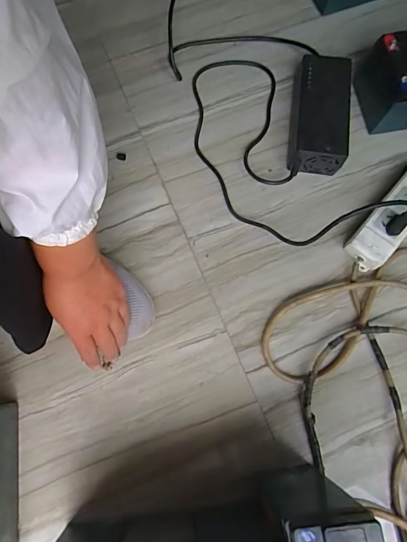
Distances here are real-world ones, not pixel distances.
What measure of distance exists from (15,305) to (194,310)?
0.824ft

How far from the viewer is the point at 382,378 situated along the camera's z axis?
0.530 metres

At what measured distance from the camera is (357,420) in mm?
520

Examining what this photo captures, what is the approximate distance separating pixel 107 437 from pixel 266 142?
1.570 feet

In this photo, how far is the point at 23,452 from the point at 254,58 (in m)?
0.676

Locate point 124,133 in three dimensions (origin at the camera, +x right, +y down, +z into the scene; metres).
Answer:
(-0.123, -0.213, 0.590)

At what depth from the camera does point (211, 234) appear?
1.844 ft

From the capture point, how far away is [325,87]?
57.4 cm

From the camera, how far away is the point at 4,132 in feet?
0.691

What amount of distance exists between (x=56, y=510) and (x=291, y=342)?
354 mm

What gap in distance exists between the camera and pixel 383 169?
1.999 feet

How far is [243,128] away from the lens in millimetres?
607

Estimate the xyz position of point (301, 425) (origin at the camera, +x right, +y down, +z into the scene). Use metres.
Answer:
(0.121, 0.193, 0.509)

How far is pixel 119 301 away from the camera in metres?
0.436

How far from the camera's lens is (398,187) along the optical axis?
0.560 meters

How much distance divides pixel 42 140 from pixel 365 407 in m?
0.492

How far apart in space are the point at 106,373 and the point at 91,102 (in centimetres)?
35.3

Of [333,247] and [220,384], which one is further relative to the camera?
[333,247]

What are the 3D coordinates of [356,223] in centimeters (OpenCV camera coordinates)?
(21.7, -6.9, 57.0)

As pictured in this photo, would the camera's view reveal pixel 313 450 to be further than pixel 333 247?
No
